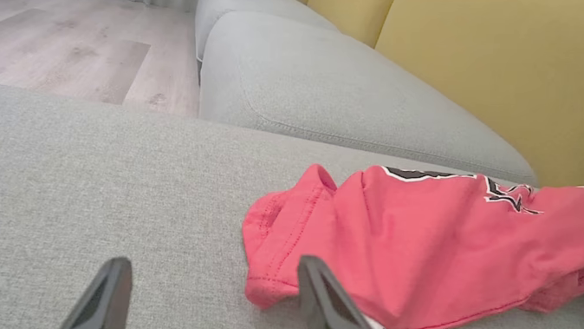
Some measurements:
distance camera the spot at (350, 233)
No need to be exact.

approx. 0.26 m

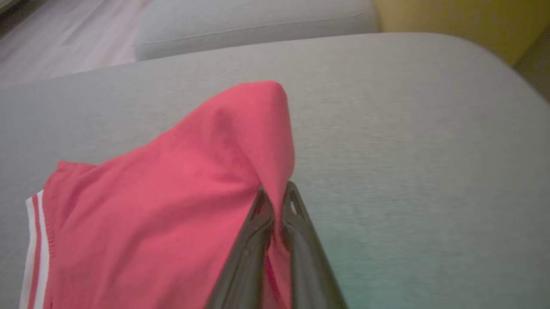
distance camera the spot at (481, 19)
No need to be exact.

approx. 0.35 m

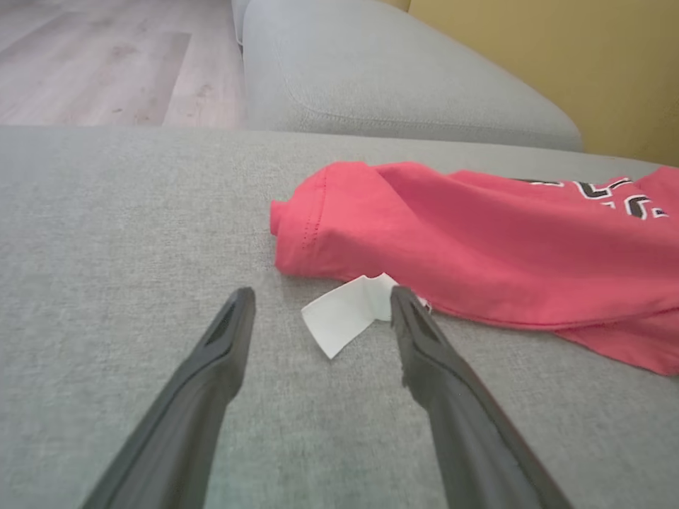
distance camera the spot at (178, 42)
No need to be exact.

approx. 1.69 m

